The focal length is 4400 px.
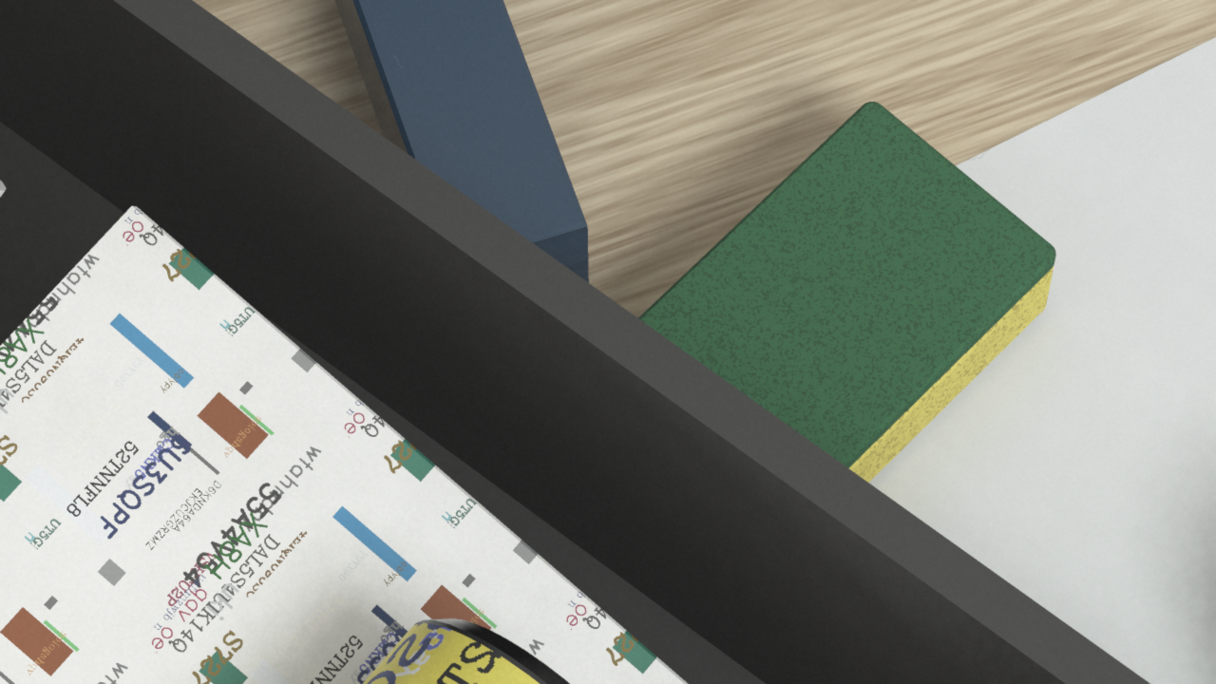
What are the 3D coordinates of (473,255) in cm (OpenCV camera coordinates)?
(-2.8, -1.8, 91.7)

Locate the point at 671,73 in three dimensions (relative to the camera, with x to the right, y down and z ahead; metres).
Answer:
(0.015, -0.065, 1.073)

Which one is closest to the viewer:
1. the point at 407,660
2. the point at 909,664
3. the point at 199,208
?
the point at 407,660

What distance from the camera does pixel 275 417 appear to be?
3.046ft

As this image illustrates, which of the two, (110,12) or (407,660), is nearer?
(407,660)

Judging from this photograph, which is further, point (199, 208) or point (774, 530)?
point (199, 208)

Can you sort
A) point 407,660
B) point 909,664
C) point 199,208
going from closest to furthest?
point 407,660 → point 909,664 → point 199,208

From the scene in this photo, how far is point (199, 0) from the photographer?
3.550 ft

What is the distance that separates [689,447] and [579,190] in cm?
15.6

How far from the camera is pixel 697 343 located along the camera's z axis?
1.009 m

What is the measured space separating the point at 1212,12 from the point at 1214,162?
42 mm

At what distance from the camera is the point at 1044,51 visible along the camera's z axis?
1.075m

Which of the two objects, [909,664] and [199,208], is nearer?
[909,664]

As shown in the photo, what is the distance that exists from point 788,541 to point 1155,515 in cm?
13.6

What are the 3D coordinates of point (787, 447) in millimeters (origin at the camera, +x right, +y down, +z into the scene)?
(37, 22, 898)

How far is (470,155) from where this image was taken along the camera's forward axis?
3.345 ft

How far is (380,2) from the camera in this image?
103.7cm

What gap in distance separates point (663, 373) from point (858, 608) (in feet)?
0.218

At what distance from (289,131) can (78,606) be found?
0.110m

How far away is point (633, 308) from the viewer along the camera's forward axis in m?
1.046

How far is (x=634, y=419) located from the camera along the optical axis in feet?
3.039

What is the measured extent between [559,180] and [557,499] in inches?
2.95

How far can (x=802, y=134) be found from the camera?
106.6cm
